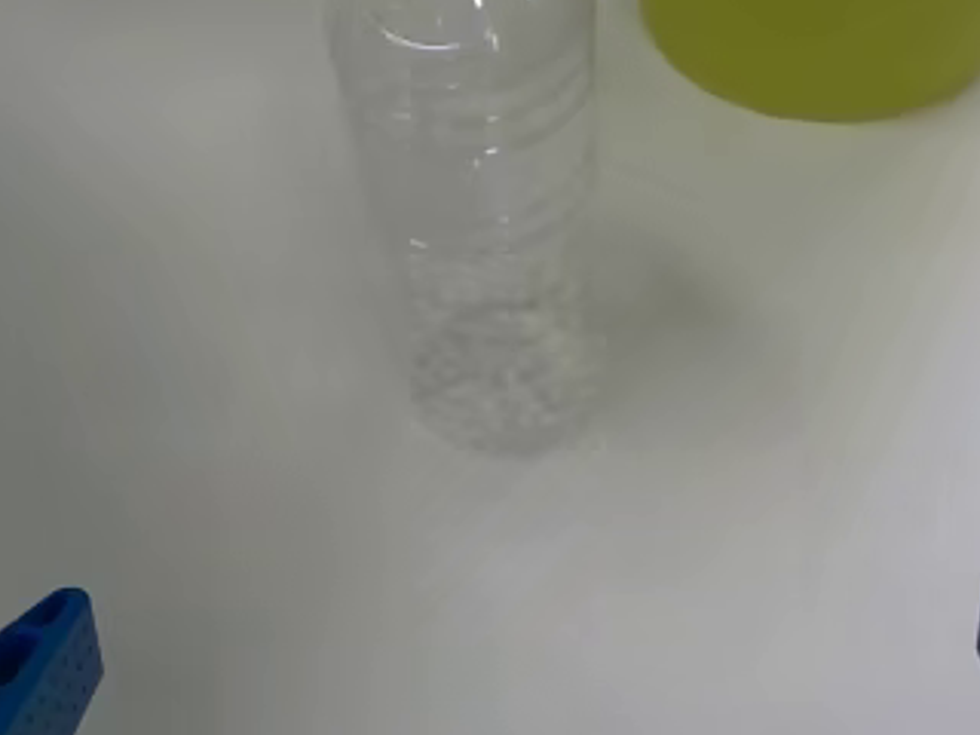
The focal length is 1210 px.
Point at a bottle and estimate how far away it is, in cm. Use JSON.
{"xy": [463, 53], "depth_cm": 27.1}
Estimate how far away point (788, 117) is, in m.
0.49
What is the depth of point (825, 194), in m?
0.46
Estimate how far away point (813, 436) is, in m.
0.39
